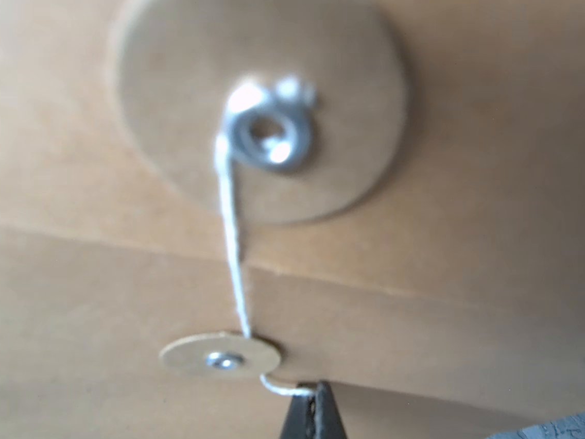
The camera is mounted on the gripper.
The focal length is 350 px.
point (x=530, y=27) observed depth: 40 millimetres
viewer distance to point (x=85, y=176): 52 millimetres
point (x=233, y=412) rearward offset from point (x=508, y=21): 74 millimetres
greater camera distance (point (x=265, y=391), point (x=139, y=427)): point (x=139, y=427)
depth of point (x=42, y=315): 77 millimetres
